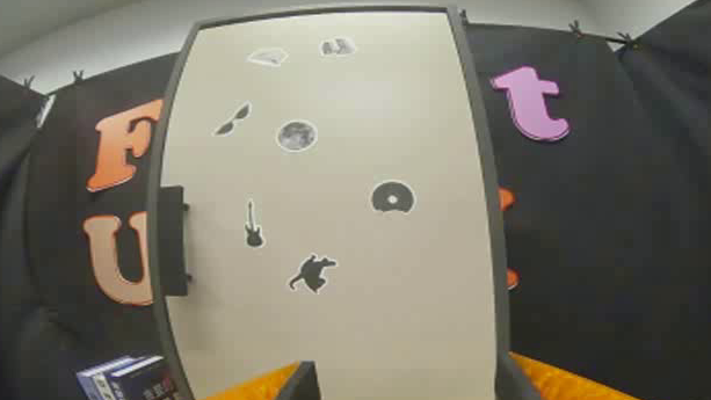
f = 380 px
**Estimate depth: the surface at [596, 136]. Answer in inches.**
Estimated at 36.0 inches.

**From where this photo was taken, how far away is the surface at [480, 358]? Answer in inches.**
Looks like 15.0 inches.

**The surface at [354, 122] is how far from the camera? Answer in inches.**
I'd estimate 16.8 inches.

